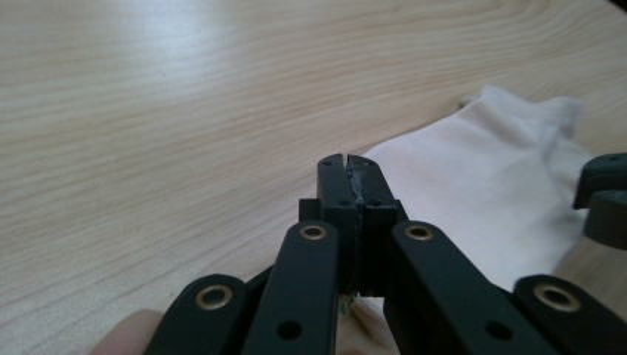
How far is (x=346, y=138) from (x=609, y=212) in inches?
4.15

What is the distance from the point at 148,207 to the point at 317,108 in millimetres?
93

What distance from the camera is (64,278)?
0.100 metres

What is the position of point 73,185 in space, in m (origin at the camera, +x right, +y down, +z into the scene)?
(-0.088, 0.003, 0.116)

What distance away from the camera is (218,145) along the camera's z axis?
14.1cm

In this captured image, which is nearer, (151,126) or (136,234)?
(136,234)

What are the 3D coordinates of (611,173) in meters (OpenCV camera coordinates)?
(0.118, -0.002, 0.126)

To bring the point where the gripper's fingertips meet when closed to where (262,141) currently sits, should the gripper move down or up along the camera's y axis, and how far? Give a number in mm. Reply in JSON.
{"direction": "up", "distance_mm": 19}

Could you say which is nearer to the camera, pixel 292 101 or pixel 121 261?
pixel 121 261

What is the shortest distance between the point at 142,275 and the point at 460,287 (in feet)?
0.320

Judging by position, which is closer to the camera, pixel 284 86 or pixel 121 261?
pixel 121 261

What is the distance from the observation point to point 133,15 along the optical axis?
0.565 feet

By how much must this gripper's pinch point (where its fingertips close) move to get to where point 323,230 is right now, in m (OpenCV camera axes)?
(-0.008, 0.010, -0.036)

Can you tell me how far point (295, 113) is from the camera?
6.40 inches

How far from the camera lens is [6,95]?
12.9 cm

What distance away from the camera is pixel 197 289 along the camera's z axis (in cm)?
6.0

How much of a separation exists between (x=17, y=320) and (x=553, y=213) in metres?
0.203

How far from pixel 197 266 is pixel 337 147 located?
0.084 m

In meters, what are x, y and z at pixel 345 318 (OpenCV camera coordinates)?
(0.010, 0.046, 0.106)

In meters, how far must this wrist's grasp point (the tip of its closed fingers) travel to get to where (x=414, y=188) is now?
0.047

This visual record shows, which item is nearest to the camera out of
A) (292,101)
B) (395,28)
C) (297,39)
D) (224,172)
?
(224,172)

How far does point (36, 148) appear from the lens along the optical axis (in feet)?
0.394

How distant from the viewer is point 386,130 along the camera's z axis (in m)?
0.172

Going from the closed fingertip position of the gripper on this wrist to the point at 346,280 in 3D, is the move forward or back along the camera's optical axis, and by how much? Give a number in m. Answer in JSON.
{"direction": "back", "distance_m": 0.029}

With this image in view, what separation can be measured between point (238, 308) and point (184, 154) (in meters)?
0.094

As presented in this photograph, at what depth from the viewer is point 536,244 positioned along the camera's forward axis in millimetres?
131

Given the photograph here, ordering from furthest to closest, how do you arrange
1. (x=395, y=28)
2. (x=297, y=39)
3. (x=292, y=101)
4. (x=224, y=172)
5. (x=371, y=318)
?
(x=395, y=28), (x=297, y=39), (x=292, y=101), (x=224, y=172), (x=371, y=318)
